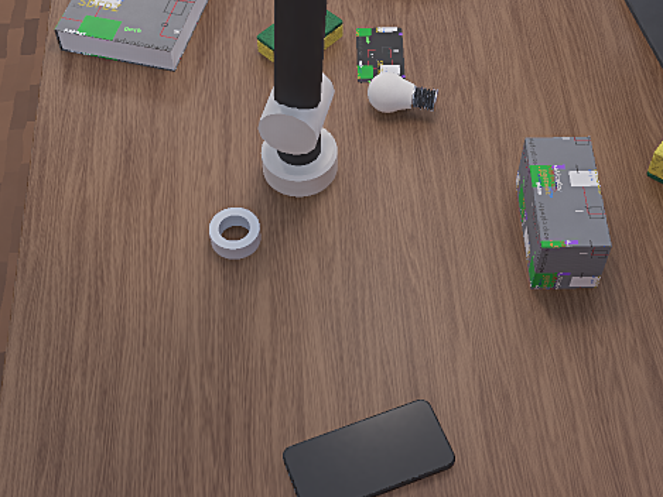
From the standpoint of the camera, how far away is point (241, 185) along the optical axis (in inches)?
44.48

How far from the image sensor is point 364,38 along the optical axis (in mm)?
1245

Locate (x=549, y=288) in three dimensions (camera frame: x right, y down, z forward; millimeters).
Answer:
(213, 39, 1054)

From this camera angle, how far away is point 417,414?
97.4 centimetres

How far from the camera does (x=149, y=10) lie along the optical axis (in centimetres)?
123.0

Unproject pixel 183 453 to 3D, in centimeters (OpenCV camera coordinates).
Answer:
(-13.4, 18.5, 96.4)

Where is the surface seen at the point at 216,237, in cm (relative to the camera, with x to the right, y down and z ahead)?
(-11.5, -1.1, 107.0)

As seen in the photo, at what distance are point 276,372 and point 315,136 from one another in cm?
23.0

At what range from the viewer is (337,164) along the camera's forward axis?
44.38 inches

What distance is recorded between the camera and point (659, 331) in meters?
1.028

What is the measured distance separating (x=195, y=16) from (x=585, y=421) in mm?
646

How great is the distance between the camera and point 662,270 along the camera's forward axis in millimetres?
1065

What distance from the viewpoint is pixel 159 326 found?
1.036m

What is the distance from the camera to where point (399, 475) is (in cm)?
94.2
